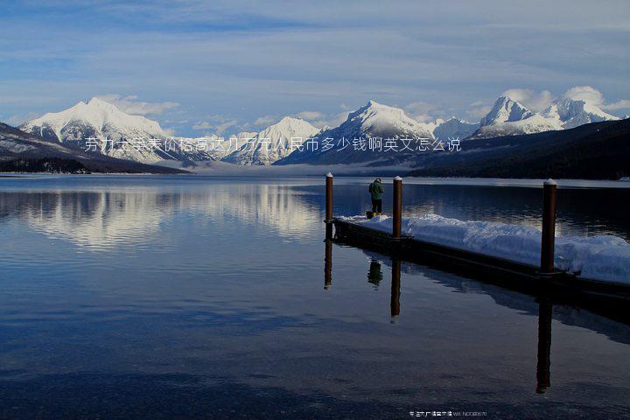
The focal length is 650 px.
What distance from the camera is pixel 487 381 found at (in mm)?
13758

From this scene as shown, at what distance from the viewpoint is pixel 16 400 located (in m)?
12.5

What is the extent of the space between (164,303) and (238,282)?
4.58 metres

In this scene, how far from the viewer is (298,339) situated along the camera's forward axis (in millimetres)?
16875

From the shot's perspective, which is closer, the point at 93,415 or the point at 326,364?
the point at 93,415

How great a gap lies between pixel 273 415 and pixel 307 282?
46.1 ft

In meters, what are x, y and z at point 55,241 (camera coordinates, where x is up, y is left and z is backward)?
(-1.85, 15.01, -37.88)

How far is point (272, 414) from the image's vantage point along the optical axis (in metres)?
12.0

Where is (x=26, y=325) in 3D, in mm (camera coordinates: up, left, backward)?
(-3208, 8038, -18250)

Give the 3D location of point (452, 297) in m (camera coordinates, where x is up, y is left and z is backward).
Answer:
(-3.08, -4.82, -22.91)

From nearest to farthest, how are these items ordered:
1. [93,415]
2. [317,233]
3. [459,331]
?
[93,415], [459,331], [317,233]

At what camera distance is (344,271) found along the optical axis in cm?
2941

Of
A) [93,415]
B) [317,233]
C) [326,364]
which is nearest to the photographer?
[93,415]

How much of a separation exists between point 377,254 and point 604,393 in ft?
77.0

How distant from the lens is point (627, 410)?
12266mm

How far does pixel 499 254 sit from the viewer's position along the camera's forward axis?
91.0ft

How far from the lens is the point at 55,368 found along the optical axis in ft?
47.3

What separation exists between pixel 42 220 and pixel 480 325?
4279 cm

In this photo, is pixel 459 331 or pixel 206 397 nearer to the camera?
pixel 206 397

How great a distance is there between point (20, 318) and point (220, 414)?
9904 millimetres

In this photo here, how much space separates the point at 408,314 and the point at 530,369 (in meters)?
5.79

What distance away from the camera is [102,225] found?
48.9 m
